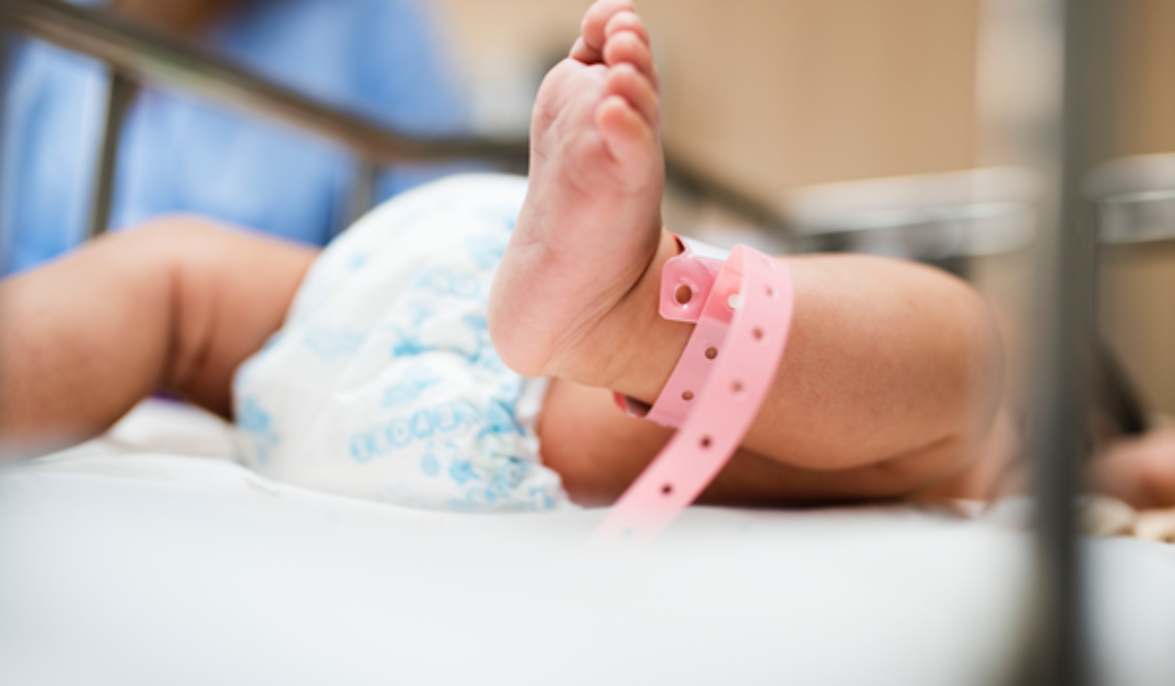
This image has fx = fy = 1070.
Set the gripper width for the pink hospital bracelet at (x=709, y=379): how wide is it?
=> 1.8 centimeters.
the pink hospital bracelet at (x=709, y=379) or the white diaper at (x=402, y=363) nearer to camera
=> The pink hospital bracelet.
